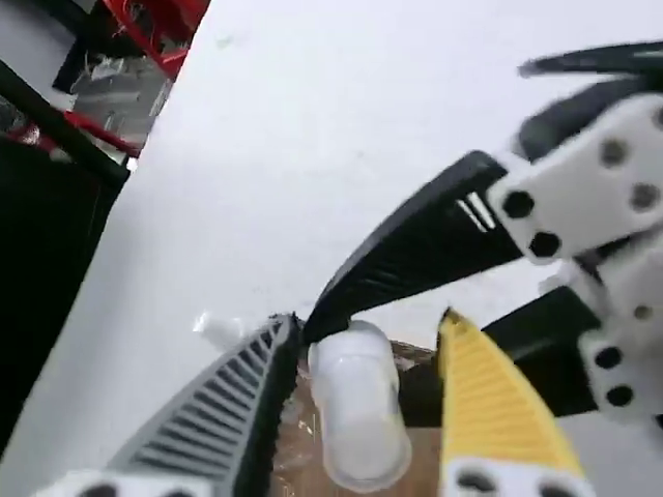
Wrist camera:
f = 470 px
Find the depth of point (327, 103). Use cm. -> It's about 49.7 centimetres away.
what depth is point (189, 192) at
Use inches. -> I'd estimate 20.6 inches.
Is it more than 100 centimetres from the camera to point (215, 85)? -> No.
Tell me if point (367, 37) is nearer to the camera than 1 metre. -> Yes.
